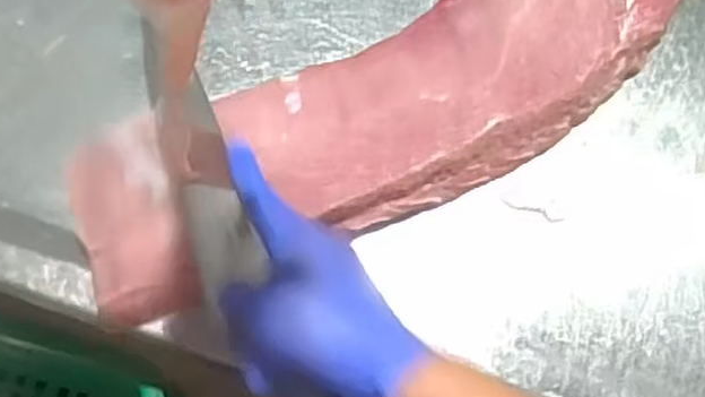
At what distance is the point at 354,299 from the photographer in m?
0.432

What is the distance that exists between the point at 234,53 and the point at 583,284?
0.966 feet

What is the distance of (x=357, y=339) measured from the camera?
408mm

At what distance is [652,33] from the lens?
24.01 inches

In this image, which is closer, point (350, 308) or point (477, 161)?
point (350, 308)

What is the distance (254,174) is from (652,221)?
285 mm

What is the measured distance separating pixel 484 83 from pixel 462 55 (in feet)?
0.080

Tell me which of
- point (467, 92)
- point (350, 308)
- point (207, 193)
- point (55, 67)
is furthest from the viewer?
point (55, 67)

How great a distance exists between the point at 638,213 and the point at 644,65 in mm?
120

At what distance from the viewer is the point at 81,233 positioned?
1.717 ft

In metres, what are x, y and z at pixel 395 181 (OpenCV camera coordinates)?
(0.028, -0.011, 0.552)

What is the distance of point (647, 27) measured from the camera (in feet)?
1.995

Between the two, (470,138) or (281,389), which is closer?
(281,389)

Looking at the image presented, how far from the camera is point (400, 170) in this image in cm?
55.0

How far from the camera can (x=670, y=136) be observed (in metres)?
0.625

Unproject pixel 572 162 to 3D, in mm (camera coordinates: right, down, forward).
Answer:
(154, -25, 606)

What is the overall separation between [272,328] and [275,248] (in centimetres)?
4.4

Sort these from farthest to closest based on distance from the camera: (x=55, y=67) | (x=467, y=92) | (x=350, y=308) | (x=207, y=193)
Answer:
(x=55, y=67) → (x=467, y=92) → (x=207, y=193) → (x=350, y=308)

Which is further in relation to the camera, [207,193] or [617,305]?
[617,305]

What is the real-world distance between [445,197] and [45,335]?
0.335 meters

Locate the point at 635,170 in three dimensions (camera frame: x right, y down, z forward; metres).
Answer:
(0.199, -0.020, 0.610)

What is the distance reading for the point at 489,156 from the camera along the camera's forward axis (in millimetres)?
583

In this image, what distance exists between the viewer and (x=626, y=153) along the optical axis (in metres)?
0.615
